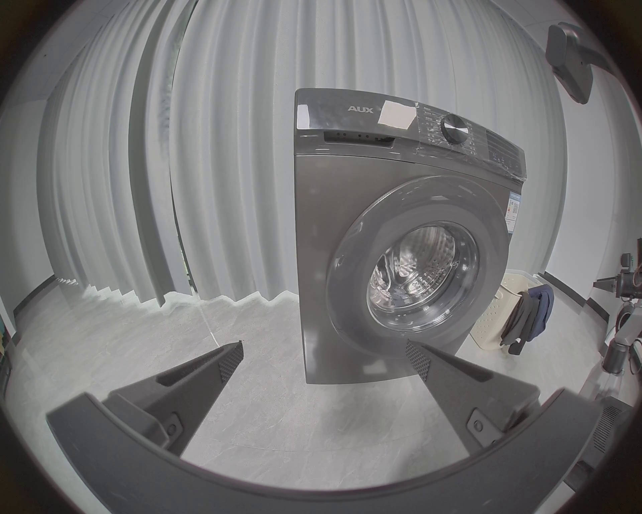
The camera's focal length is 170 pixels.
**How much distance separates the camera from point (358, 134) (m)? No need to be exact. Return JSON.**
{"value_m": 0.24}

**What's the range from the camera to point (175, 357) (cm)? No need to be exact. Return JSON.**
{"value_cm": 58}

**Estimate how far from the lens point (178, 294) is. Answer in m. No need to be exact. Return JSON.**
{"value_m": 0.98}

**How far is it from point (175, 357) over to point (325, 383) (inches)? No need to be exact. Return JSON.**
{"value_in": 27}

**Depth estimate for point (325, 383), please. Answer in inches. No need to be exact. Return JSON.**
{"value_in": 21}

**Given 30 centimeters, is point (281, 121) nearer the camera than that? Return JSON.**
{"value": false}

